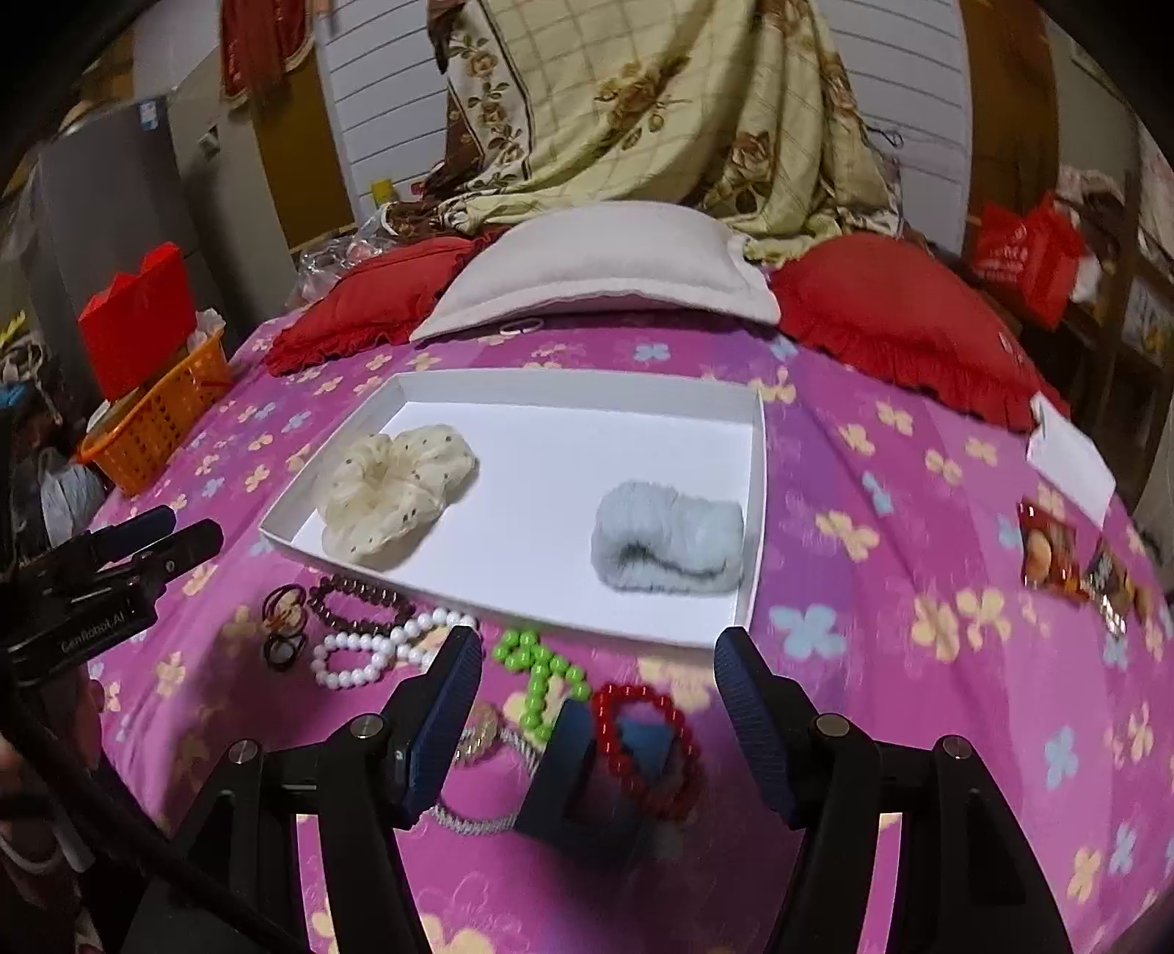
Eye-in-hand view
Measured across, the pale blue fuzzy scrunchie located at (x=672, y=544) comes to 7.7 centimetres.
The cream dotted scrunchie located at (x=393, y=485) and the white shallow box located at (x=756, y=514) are 23.3 centimetres apart.
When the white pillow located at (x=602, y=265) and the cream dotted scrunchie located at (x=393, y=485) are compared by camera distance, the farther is the white pillow.
